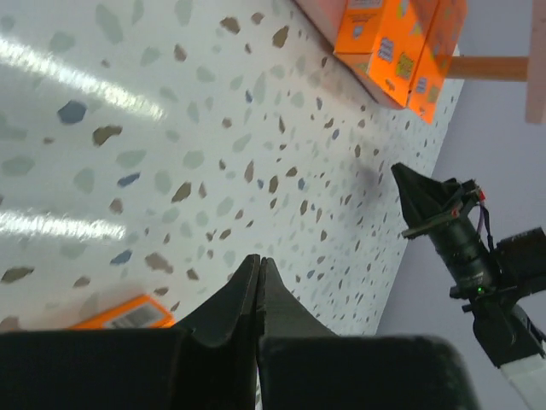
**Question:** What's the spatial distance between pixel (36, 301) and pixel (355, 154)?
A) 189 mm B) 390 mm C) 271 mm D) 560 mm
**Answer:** B

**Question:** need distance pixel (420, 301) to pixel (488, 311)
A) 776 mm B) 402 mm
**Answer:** B

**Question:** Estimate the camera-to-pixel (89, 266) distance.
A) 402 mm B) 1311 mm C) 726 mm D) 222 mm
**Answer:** D

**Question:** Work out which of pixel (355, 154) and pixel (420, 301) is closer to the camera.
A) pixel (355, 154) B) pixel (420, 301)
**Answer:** A

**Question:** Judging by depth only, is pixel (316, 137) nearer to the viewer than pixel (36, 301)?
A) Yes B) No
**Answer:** B

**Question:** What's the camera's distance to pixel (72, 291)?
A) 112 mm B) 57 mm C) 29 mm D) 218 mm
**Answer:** D

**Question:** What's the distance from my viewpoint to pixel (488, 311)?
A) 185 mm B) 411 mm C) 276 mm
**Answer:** B

